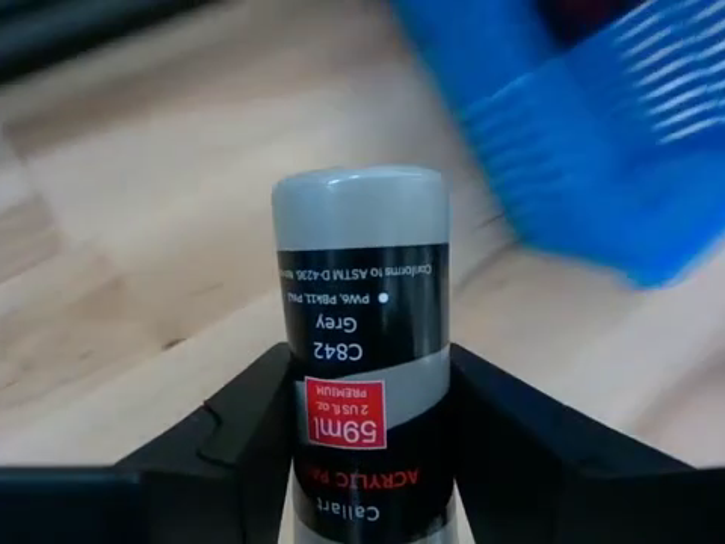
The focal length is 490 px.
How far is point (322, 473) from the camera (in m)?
0.082
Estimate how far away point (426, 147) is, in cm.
19.4
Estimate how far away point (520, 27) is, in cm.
20.4
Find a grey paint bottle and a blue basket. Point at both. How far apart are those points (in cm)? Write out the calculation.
Grey paint bottle: pixel (361, 219), depth ≈ 7.7 cm
Blue basket: pixel (633, 130), depth ≈ 21.8 cm
Gap in the image plane ≈ 14.4 cm
Depth gap = 21.8 − 7.7 = 14.1 cm
Distance = √(gap in the image plane² + depth gap²) = √(14.4² + 14.1²) = 20.2 cm
